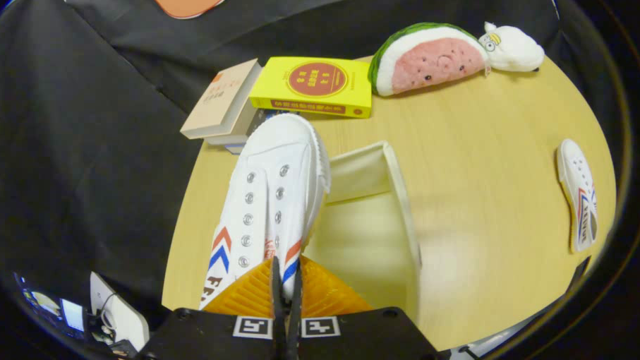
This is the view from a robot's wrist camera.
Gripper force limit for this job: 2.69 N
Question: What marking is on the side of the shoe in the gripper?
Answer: Red and blue chevron stripes

Question: Tell me the distance between the camera and the point at pixel (220,100). (Unit: cm)
Answer: roughly 48.9 cm

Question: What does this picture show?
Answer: A gripper holds a white shoe above a table with an open pale bin, some books, plush toys and another white shoe.

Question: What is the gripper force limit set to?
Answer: 2.69 N

Question: Which is at a greater distance from the camera, the yellow book at pixel (314,86) or the watermelon plush at pixel (426,58)?
Answer: the yellow book

